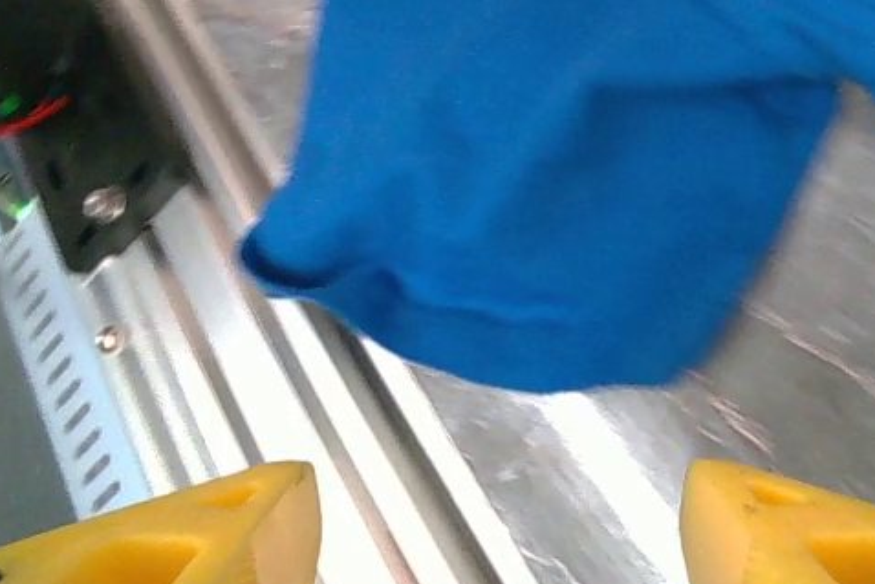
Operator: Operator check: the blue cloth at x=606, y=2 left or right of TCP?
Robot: right
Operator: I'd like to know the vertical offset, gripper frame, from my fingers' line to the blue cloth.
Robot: up by 4.3 centimetres
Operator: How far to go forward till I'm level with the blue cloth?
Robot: 12.7 centimetres
